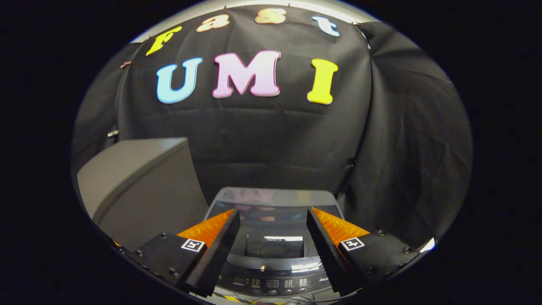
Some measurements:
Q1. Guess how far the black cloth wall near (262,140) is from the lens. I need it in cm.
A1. 75 cm

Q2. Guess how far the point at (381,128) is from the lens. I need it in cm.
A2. 61 cm

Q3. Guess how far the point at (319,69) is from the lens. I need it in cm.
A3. 56 cm

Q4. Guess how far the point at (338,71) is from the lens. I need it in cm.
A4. 57 cm

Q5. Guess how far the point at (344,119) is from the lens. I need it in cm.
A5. 71 cm

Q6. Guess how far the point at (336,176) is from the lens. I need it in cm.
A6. 92 cm

